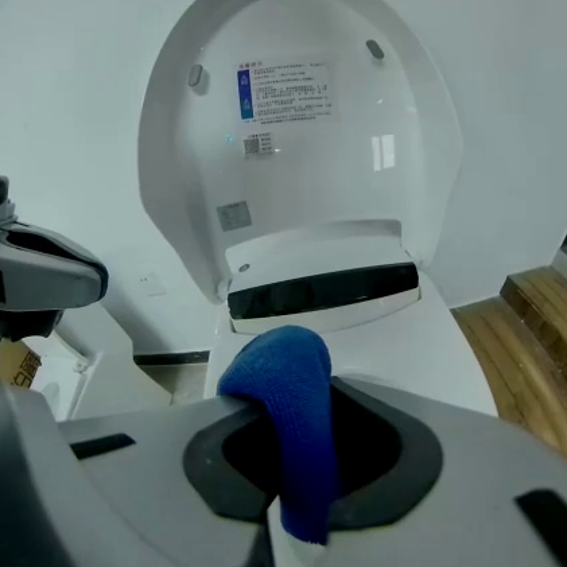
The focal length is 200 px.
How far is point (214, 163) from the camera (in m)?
0.267
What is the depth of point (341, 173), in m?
0.291
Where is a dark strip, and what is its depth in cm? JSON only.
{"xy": [325, 291], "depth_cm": 29.5}
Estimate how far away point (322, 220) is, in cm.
32.0
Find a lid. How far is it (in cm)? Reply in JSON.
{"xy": [298, 107], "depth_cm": 24.4}
